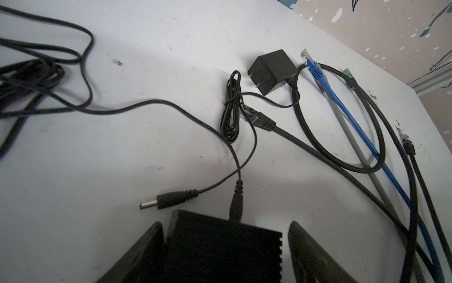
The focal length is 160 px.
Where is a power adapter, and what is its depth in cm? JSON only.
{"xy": [272, 68], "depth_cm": 17.1}
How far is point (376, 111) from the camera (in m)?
0.279
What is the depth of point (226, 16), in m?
0.218
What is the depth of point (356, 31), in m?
0.414
